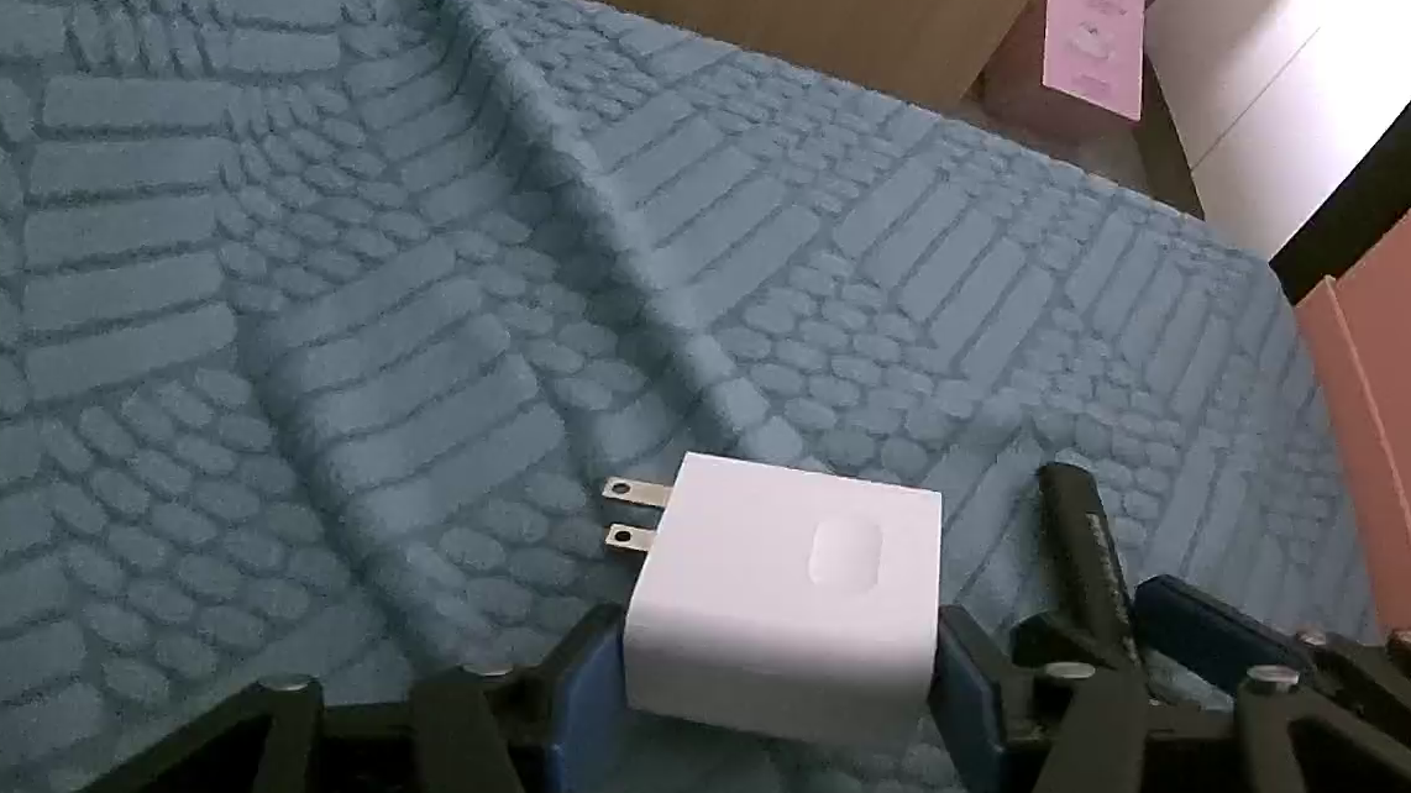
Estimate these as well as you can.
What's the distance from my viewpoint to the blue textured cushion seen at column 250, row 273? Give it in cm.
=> 19.3 cm
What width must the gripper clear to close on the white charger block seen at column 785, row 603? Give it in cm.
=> 4.5 cm
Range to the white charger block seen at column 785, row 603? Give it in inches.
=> 5.4 in
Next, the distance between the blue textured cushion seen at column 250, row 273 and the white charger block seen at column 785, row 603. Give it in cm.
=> 15.1 cm
